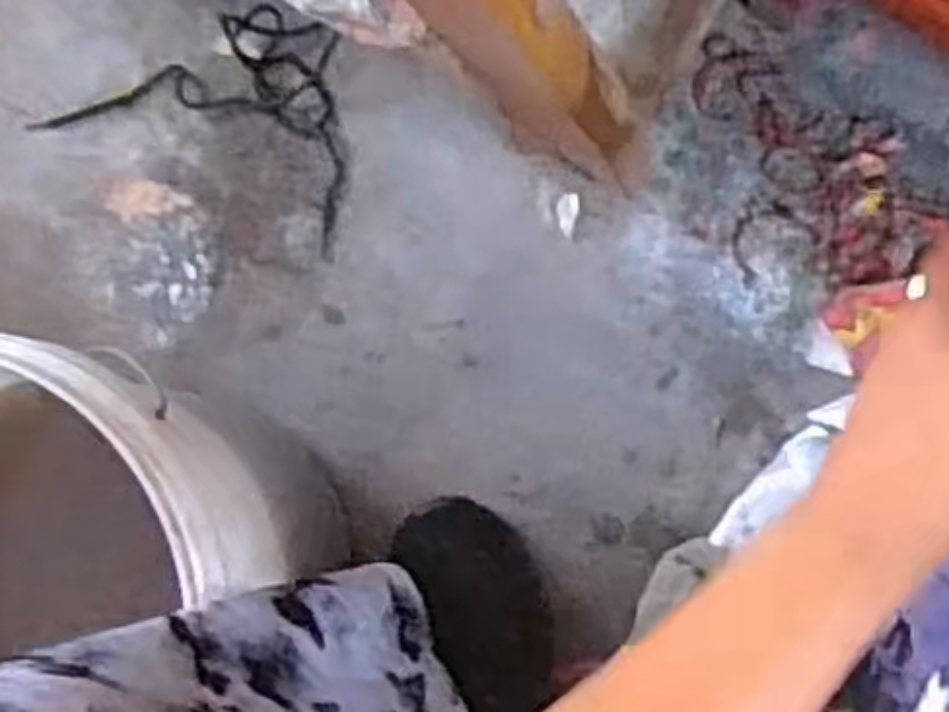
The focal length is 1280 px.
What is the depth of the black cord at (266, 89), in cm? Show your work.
Edge pixels: (28, 126), (329, 253)
Real size ≈ 20.4 cm
Apparent size = √((329 − 28)² + (253 − 126)²) = 327 px
Distance from the camera = focal length × real size ÷ apparent size = 1280 × 20.4 ÷ 327 = 79.9 cm
